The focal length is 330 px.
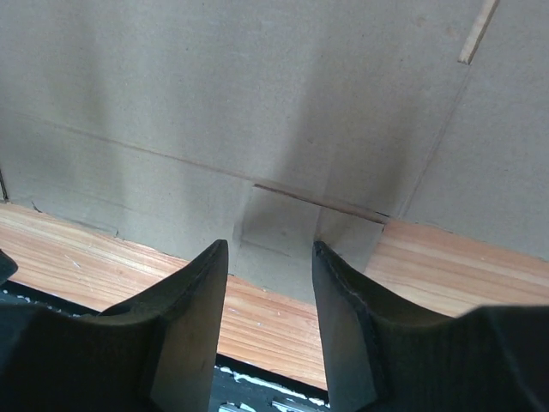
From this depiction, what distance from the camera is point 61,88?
0.469 ft

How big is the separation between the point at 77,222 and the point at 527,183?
208 mm

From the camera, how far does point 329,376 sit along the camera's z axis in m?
0.105

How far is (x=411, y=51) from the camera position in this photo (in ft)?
0.346

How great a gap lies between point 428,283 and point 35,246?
0.222 metres

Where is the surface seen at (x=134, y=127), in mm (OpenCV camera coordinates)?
(-60, -33, 144)

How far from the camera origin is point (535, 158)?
112 mm

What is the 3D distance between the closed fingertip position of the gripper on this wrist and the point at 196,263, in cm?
4.2

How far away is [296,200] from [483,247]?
77 millimetres

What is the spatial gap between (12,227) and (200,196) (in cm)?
13.3

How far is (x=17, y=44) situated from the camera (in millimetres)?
138

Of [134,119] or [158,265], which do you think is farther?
[158,265]

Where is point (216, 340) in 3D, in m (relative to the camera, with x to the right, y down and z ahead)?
(-0.020, 0.050, 0.121)

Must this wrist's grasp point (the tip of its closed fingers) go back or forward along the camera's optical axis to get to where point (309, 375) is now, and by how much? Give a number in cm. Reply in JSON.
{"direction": "forward", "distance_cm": 5.0}

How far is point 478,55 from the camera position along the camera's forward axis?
0.333ft

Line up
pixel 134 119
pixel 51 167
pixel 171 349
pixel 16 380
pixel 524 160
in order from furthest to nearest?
pixel 51 167 → pixel 134 119 → pixel 524 160 → pixel 171 349 → pixel 16 380

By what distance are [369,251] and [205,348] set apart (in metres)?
0.081

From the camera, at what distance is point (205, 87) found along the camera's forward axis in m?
0.127

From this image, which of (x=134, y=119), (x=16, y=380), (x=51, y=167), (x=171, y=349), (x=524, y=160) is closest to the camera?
(x=16, y=380)

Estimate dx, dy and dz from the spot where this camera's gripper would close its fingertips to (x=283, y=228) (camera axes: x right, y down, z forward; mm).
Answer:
(12, -8, 1)

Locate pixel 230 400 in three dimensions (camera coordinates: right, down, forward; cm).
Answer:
(-3.0, 13.9, 23.5)

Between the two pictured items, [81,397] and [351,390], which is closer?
[81,397]

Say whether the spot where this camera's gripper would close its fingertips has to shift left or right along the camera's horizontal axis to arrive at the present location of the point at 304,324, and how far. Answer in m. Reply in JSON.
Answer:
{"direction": "right", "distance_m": 0.024}

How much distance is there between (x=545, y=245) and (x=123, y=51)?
17.7 cm

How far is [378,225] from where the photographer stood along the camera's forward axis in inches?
5.45

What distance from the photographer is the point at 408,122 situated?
0.116 metres

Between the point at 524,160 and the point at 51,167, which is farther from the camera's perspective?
the point at 51,167
